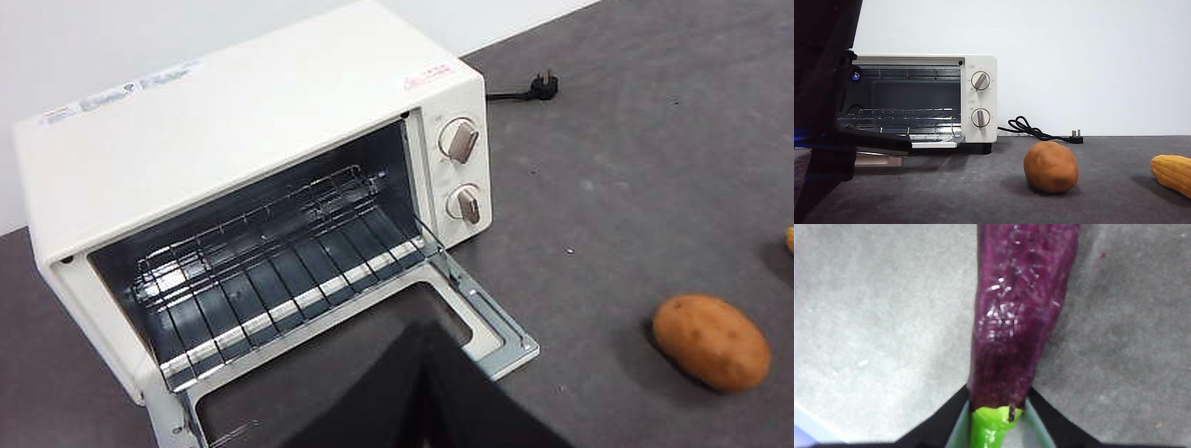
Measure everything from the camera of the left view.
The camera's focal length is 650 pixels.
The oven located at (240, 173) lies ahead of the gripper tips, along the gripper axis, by 13.8 inches.
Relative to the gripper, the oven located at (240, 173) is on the left.
